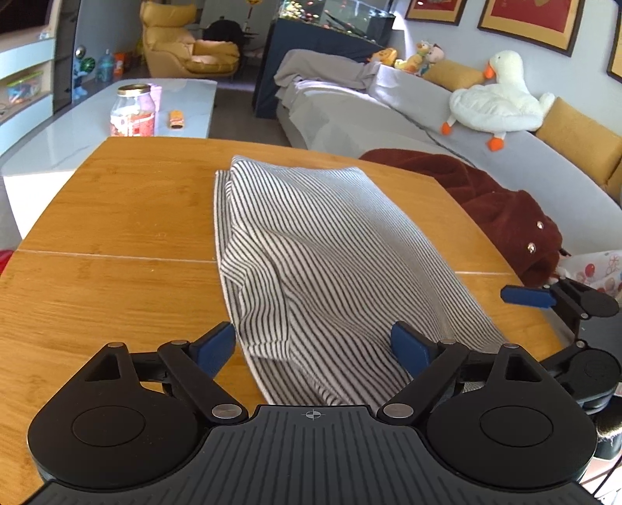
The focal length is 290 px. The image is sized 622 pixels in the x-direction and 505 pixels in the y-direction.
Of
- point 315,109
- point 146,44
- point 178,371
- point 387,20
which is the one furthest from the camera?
point 387,20

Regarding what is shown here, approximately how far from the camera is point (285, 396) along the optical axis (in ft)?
0.479

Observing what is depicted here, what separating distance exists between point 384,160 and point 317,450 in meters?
0.762

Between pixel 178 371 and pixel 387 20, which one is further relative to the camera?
pixel 387 20

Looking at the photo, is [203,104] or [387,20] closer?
[203,104]

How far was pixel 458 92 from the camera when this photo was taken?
1083 millimetres

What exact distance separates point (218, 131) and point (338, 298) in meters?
1.898

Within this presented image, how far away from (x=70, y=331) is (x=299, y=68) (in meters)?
2.118

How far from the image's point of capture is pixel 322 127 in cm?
111.3

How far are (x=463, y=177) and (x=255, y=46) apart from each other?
4.320 meters

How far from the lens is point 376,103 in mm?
1425

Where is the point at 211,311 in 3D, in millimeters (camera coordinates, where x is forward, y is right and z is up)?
(185, -67, -36)

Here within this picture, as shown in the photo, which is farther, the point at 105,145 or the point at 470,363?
the point at 105,145

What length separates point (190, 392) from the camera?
0.065 metres

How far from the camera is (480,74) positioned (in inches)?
44.39

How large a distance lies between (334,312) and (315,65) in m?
2.117

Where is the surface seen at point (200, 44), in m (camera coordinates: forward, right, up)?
(1.856, -0.949, 1.807)

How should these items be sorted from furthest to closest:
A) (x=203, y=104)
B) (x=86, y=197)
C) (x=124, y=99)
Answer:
1. (x=203, y=104)
2. (x=124, y=99)
3. (x=86, y=197)

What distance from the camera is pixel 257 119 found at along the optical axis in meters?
2.091

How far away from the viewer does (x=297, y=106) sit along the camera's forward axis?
1.387m

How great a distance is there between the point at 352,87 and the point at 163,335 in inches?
83.83

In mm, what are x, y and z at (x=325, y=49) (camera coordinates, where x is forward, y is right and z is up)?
(1849, 105, 1612)

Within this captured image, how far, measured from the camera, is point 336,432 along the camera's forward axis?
5.3 cm
